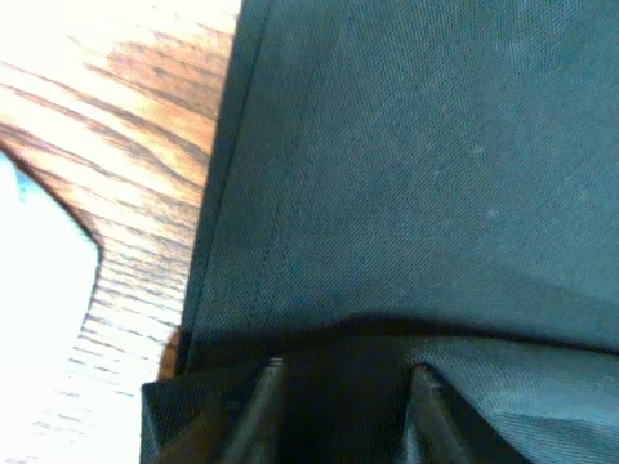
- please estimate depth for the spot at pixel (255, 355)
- It's about 116mm away.
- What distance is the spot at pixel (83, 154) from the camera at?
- Roughly 112mm.
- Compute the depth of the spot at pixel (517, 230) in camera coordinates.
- About 115mm from the camera.
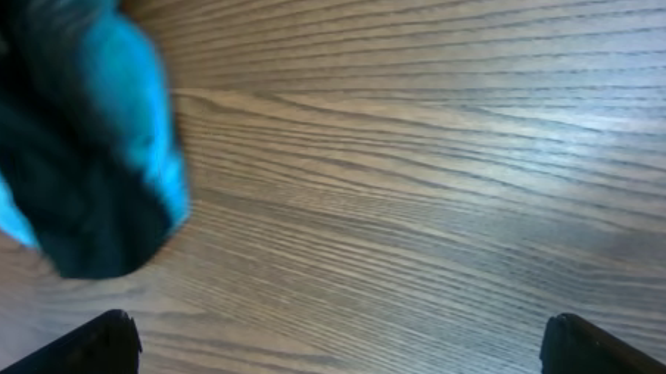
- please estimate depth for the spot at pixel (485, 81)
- It's about 253mm away.
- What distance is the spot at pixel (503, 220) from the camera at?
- Roughly 253mm.
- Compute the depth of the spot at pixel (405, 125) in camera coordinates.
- About 277mm from the camera.
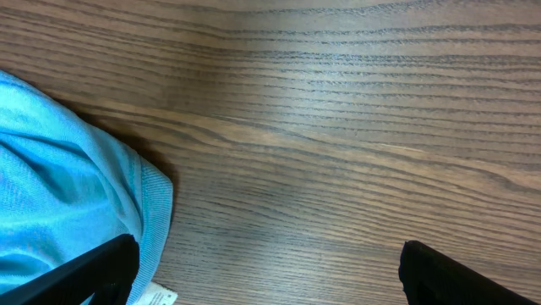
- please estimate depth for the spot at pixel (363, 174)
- It's about 184mm away.
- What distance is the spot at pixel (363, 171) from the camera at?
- Roughly 184mm.
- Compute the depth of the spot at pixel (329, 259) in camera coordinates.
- About 199mm from the camera.
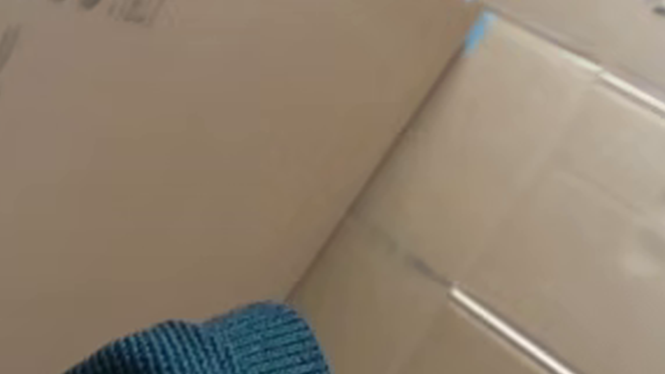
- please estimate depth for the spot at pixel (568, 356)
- It's about 895mm away.
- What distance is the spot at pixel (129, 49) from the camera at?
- Roughly 512mm.
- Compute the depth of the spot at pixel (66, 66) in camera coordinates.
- About 476mm from the camera.
